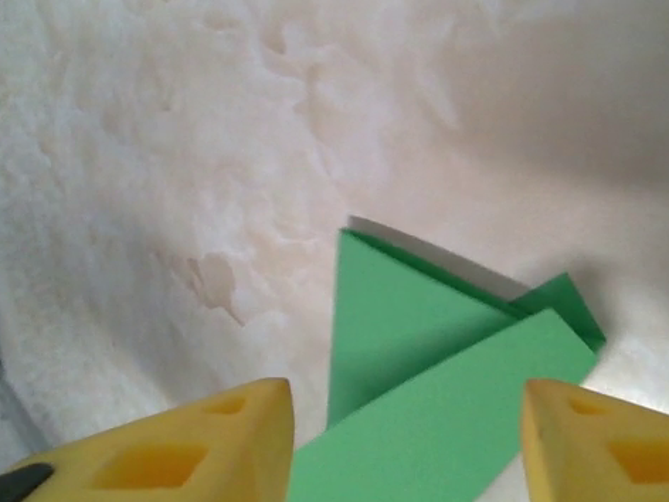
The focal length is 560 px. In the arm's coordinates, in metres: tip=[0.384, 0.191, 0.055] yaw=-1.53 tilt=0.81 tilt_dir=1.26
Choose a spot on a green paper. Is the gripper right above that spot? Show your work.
Green paper: pixel (414, 455)
Going straight down, the gripper lands at: (522, 341)
Error right in the image ≈ -0.023 m
Error up in the image ≈ -0.036 m
Image right, in the arm's axes = (cos(yaw), sin(yaw)) = (cos(-1.53), sin(-1.53)) = (0.041, -0.999)
Image up, in the arm's axes = (-sin(yaw), cos(yaw)) = (0.999, 0.041)
Move = error right × image right + error up × image up = -0.023 × (0.041, -0.999) + (-0.036) × (0.999, 0.041) = (-0.037, 0.022) m
Target = tip + move = (0.384, 0.191) + (-0.037, 0.022) = (0.347, 0.213) m
Distance to move = √((-0.037)² + 0.022²) = 0.043 m
Lined up (within 0.02 m)? 0.043 ≥ 0.02, so no
